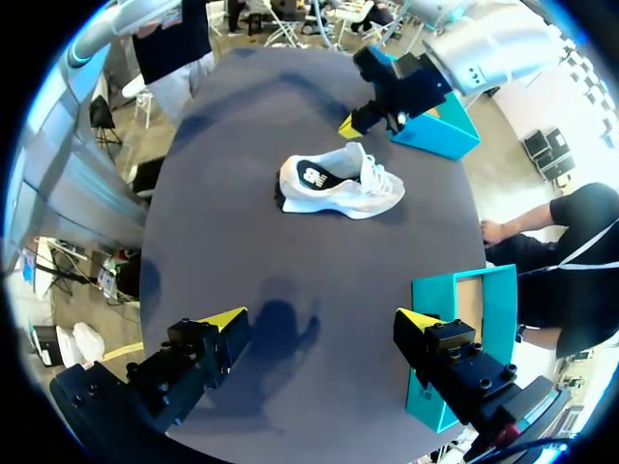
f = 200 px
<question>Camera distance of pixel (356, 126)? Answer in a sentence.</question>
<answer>In camera coordinates, pixel (356, 126) has a depth of 27.2 cm.</answer>
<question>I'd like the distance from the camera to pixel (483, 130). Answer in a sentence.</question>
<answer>From where the picture was taken, pixel (483, 130) is about 212.9 cm away.</answer>
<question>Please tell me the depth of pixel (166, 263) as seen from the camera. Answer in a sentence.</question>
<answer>Pixel (166, 263) has a depth from the camera of 34.8 cm.</answer>
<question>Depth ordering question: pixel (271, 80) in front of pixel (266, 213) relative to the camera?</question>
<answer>no</answer>
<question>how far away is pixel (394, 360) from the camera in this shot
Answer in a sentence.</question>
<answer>Pixel (394, 360) is at a depth of 39.2 cm.</answer>
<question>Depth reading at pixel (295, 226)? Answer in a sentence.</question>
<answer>In camera coordinates, pixel (295, 226) has a depth of 42.5 cm.</answer>
